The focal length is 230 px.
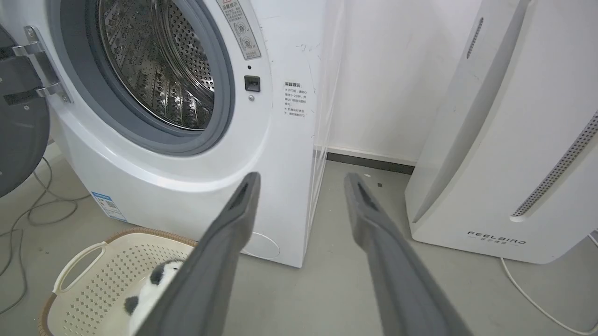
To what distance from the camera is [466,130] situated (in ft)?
1.55

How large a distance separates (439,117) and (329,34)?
460mm

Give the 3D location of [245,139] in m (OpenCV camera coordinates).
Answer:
(-0.091, -0.046, 0.396)

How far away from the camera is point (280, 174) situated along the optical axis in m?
0.40

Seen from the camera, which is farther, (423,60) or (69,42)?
(423,60)

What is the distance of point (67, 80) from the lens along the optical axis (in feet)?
1.38

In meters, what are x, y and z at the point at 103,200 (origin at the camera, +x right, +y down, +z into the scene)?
(-0.538, 0.095, 0.622)

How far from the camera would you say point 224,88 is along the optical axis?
344 mm

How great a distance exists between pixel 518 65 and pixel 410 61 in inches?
14.92

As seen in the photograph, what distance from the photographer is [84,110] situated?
1.493 ft

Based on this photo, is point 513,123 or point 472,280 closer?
point 513,123

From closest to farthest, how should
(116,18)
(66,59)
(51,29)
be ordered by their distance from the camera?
(51,29)
(66,59)
(116,18)

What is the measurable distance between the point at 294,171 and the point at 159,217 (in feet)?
1.42

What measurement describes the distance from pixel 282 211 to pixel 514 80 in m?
0.46

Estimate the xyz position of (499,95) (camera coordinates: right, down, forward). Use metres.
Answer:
(0.356, -0.125, 0.391)

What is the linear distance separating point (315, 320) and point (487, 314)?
418 mm

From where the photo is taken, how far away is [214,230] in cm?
7.8

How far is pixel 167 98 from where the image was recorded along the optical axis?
650mm

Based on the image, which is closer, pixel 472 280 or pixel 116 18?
pixel 116 18

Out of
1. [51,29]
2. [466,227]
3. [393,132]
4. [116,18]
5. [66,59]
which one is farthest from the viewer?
[393,132]

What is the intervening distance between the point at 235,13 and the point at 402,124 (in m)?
0.70

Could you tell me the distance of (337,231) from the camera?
708 millimetres

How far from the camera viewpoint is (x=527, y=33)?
0.33 meters
